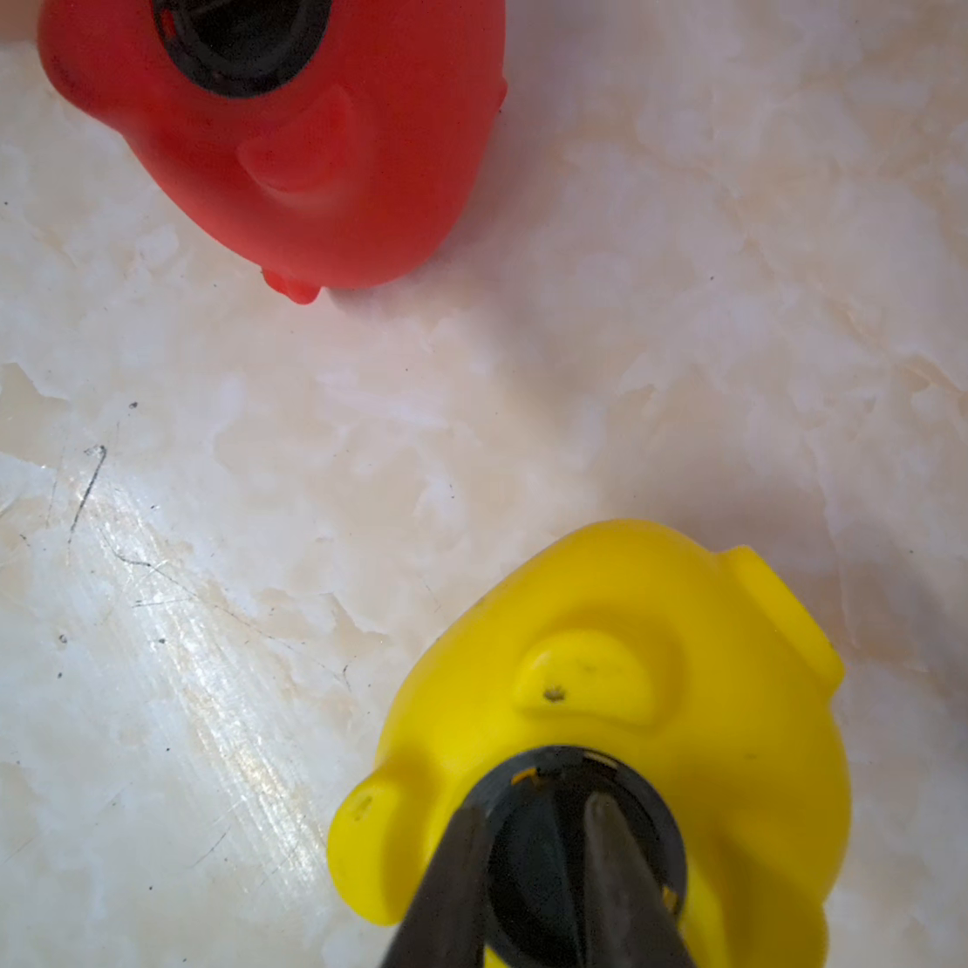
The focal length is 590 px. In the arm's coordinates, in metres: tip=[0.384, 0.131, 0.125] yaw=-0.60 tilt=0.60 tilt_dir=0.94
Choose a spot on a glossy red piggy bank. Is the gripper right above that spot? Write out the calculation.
Glossy red piggy bank: pixel (302, 118)
Spot straight below the gripper: (535, 815)
Gap right in the picture ≈ -0.054 m
Gap up in the picture ≈ 0.134 m
Picture right, in the arm's axes = (cos(yaw), sin(yaw)) = (cos(-0.60), sin(-0.60)) = (0.825, -0.565)
Picture up, in the arm's axes = (-sin(yaw), cos(yaw)) = (0.565, 0.825)
Move = gap right × picture right + gap up × picture up = -0.054 × (0.825, -0.565) + 0.134 × (0.565, 0.825) = (0.031, 0.141) m
Goal = tip + move = (0.384, 0.131) + (0.031, 0.141) = (0.415, 0.272) m
Distance to move = √(0.031² + 0.141²) = 0.144 m
Lined up (within 0.02 m)? 0.144 ≥ 0.02, so no
